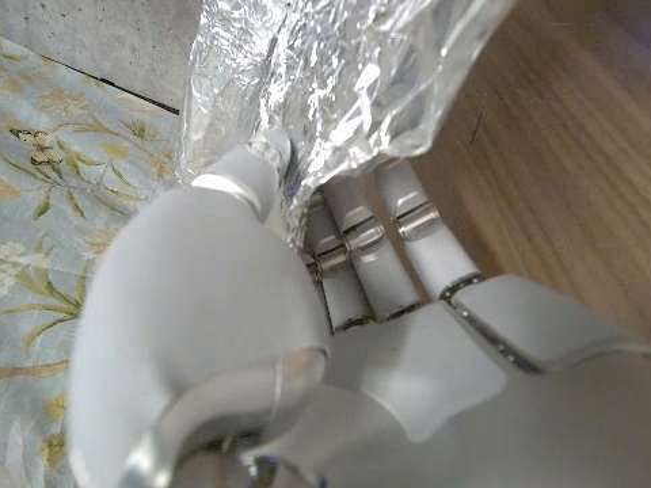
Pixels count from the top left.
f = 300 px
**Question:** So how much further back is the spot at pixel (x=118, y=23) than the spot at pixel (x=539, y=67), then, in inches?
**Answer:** 18.7 in.

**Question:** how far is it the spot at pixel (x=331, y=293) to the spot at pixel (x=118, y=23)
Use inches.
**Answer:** 34.2 in.

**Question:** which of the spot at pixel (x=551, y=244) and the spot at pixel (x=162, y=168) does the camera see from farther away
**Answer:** The spot at pixel (x=162, y=168).

